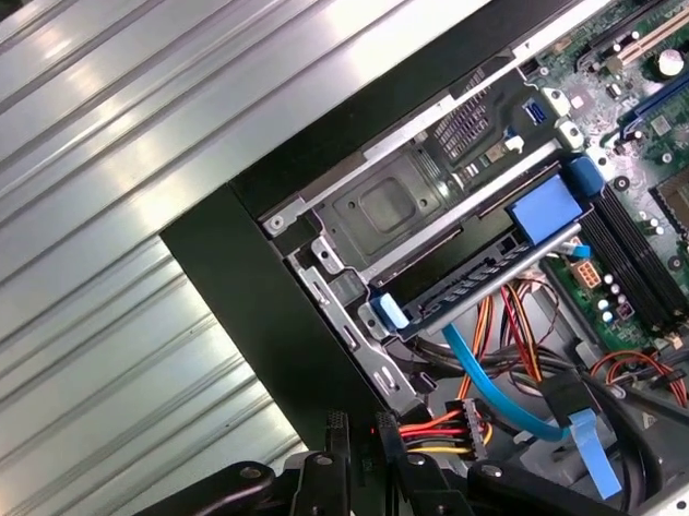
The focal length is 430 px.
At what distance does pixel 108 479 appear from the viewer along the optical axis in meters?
0.345

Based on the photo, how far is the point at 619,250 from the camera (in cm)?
32.6

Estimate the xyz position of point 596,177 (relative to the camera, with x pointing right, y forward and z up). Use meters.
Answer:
(0.108, 0.184, 0.035)

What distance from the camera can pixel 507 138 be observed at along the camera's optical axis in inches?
9.29

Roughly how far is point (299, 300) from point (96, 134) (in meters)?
0.282

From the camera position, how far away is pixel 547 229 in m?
0.191

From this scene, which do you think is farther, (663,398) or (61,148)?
(61,148)

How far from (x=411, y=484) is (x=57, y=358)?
1.171 ft

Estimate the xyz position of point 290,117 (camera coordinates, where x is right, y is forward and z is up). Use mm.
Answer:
(-43, 352, 114)

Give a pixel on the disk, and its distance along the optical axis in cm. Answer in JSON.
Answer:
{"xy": [475, 275], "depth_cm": 19.4}

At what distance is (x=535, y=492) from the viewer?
0.317 ft

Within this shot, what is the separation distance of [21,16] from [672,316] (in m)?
0.565

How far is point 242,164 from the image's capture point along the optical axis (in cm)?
35.1

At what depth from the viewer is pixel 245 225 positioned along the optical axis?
0.173 meters

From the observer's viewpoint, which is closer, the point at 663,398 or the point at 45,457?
the point at 663,398

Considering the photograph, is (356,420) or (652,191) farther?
(652,191)

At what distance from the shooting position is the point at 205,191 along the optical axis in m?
0.351

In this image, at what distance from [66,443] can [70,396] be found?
0.126 feet
